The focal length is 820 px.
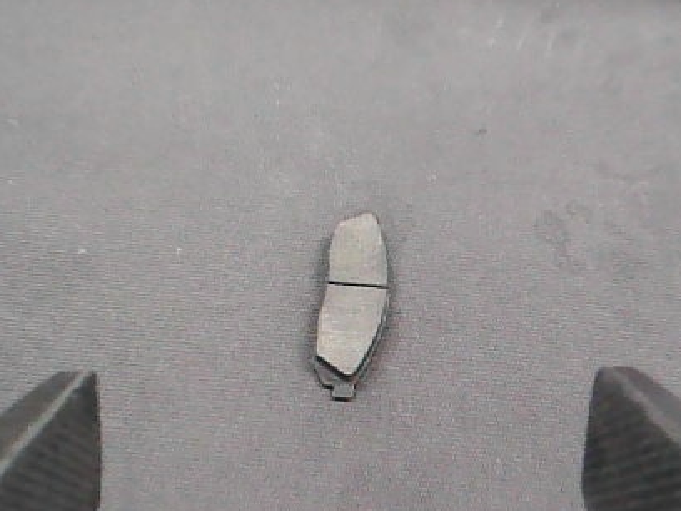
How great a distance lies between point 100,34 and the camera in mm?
577

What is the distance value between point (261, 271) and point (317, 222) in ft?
0.15

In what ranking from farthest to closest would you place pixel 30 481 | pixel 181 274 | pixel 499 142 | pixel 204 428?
1. pixel 499 142
2. pixel 181 274
3. pixel 204 428
4. pixel 30 481

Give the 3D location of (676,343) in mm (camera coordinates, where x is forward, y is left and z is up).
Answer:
(450, -182, -47)

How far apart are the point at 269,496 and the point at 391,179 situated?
0.671 ft

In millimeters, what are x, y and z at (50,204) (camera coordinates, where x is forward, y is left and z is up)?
(499, 174, 31)

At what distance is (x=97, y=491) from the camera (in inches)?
4.73

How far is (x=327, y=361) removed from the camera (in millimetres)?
433

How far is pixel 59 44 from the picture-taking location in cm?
57.1

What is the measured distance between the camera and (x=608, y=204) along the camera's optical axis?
1.637ft

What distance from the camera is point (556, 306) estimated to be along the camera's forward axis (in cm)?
46.2

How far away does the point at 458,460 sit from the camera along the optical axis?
41.6cm

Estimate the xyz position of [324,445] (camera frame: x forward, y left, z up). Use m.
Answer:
(0.420, 0.008, -0.095)

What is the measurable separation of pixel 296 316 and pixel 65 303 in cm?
12.9

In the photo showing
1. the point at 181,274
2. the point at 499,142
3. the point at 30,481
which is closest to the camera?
the point at 30,481

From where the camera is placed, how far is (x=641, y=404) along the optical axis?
104mm

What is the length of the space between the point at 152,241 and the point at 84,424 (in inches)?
15.10

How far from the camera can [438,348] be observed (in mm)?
449

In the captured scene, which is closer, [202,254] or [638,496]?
[638,496]

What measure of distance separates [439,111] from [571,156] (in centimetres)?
8.9

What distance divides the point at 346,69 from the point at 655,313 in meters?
0.25

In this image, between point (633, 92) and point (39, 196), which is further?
point (633, 92)
